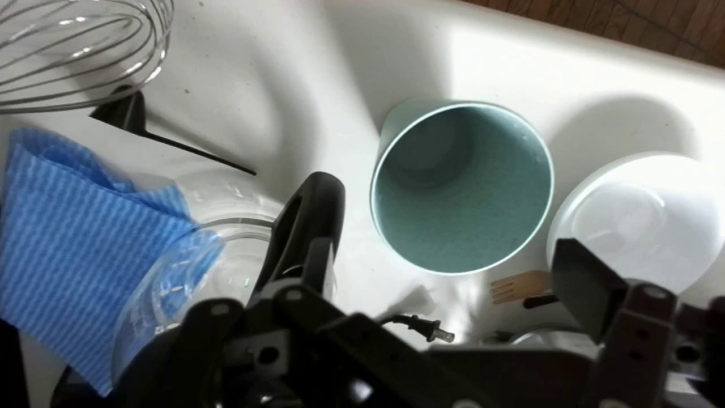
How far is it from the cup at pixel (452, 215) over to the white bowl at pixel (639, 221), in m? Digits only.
0.192
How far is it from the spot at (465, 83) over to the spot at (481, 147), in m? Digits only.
0.059
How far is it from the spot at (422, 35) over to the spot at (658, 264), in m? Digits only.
0.282
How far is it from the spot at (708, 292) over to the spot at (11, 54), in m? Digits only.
0.602
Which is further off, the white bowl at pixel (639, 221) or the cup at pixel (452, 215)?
white bowl
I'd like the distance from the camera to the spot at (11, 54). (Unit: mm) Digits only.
283
